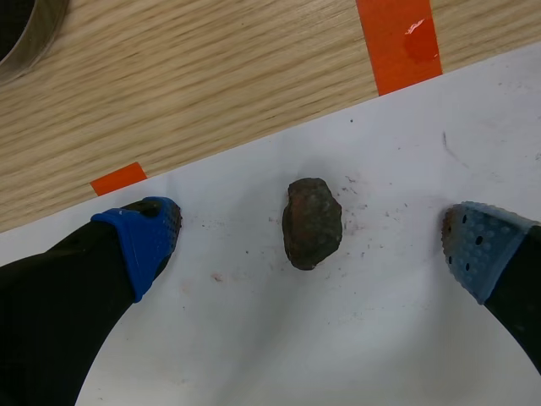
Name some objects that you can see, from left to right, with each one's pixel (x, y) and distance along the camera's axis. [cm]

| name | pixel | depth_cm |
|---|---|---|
| orange tape strip | [133, 173] | 11.7 |
| dark brown rock | [312, 223] | 10.2 |
| white paper sheet | [384, 320] | 13.4 |
| orange tape strip | [401, 37] | 10.2 |

